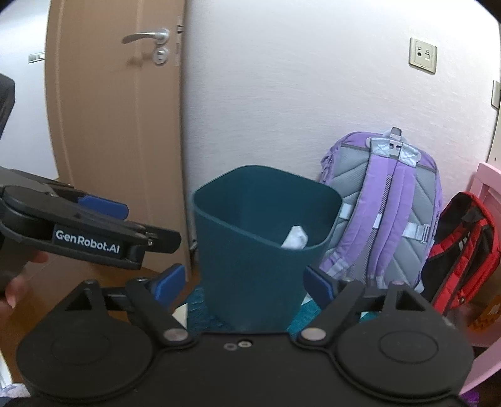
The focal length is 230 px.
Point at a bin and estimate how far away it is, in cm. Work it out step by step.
Location: (247, 211)
Opposite edges: (228, 323), (277, 169)
Size in the image = sqrt((277 - 228)**2 + (323 - 169)**2) = 162 px
True size ~ 33.9 cm
Distance from the camera = focal length * true size / size in the image = 230 * 33.9 / 162 = 48.1 cm
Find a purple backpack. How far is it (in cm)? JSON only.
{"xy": [387, 181], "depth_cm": 48.5}
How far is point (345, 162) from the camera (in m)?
0.528
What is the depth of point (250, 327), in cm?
42.9
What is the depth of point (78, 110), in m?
0.699
